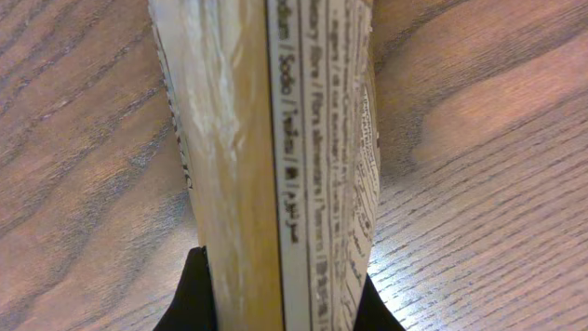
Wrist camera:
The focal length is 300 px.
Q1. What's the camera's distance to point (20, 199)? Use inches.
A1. approximately 4.2 inches

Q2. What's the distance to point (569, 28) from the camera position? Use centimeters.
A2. approximately 9.3 centimeters

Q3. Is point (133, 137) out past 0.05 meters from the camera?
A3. yes

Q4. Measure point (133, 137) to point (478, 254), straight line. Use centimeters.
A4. approximately 12.8 centimeters

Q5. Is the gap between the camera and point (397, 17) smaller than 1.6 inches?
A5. no

